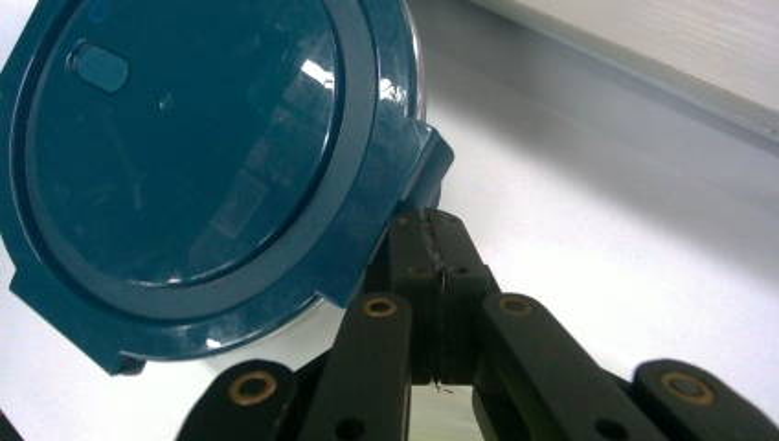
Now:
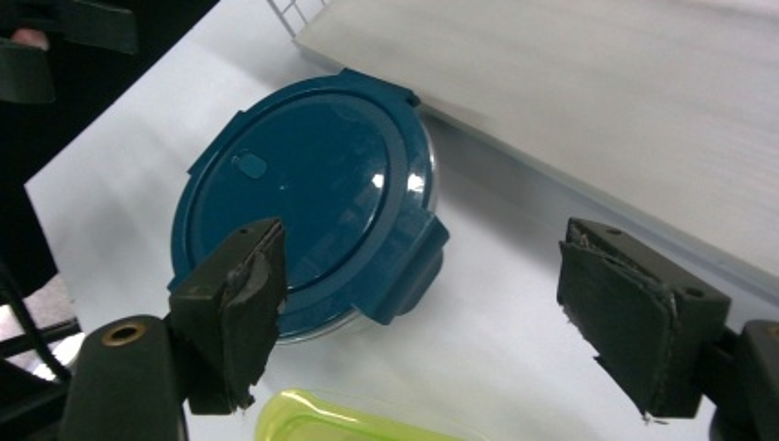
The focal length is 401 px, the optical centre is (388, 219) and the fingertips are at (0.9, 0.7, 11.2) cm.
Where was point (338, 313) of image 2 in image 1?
[300, 306]
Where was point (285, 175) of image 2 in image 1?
[163, 81]
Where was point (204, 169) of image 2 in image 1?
[21, 88]
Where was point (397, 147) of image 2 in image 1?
[349, 16]
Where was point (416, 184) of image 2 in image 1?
[392, 80]
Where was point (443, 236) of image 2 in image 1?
[446, 159]
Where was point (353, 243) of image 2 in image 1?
[302, 187]
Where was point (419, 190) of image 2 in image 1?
[399, 88]
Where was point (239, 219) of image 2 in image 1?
[103, 167]
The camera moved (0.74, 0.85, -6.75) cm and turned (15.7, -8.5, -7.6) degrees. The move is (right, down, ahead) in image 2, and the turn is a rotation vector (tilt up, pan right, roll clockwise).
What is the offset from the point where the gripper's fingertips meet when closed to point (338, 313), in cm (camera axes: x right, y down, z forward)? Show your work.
Same point in image 1: (300, 306)
Lens distortion: small
Without the rotation = (300, 306) rotated by (-15.7, 8.5, 7.6) degrees = (336, 418)
Shift in y = 418 - 313 = 105 px
Pixels from centre = 418 - 219 = 199 px
Depth = (focal length * move down - pixels from centre * move ahead) / shift = (401 * 0.85 - 199 * (-6.75)) / 105 = (340.85 - (-1343.25)) / 105 = 1684.1 / 105 = 16.0 cm
Right of the camera = (x - centre x) * depth / focal length = (338 - 388) * 16.0 / 401 = -2.0 cm
Down from the camera = (y - centre y) * depth / focal length = (313 - 219) * 16.0 / 401 = 3.8 cm
From the fingertips = (right, down, depth) - fingertips = (-2.0, 3.8, 16.0) - (0.9, 0.7, 11.2) = (-2.9, 3.1, 4.8) cm
Between the fingers? no
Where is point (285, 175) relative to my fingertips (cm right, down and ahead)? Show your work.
Same point in image 1: (163, 81)
Lens distortion: small
Without the rotation = (163, 81) rotated by (-15.7, 8.5, 7.6) degrees = (257, 180)
Shift in x = 257 - 285 = -28 px
Pixels from centre = 257 - 388 = -131 px
Depth = (focal length * move right - pixels from centre * move ahead) / shift = (401 * 0.74 - (-131) * (-6.75)) / (-28) = (296.74 - 884.25) / (-28) = -587.51 / (-28) = 21.0 cm
Right of the camera = (x - centre x) * depth / focal length = (285 - 388) * 21.0 / 401 = -5.4 cm
Down from the camera = (y - centre y) * depth / focal length = (175 - 219) * 21.0 / 401 = -2.3 cm
From the fingertips = (right, down, depth) - fingertips = (-5.4, -2.3, 21.0) - (0.9, 0.7, 11.2) = (-6.3, -3.0, 9.8) cm
Between the fingers? no
